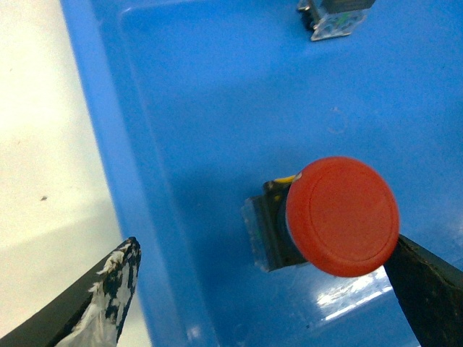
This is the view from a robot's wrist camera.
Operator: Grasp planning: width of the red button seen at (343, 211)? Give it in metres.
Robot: That'd be about 0.037 metres.
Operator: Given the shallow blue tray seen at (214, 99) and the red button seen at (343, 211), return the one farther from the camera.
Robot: That's the shallow blue tray.
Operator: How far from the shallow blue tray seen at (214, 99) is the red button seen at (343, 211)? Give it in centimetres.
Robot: Looks like 11.4 centimetres.
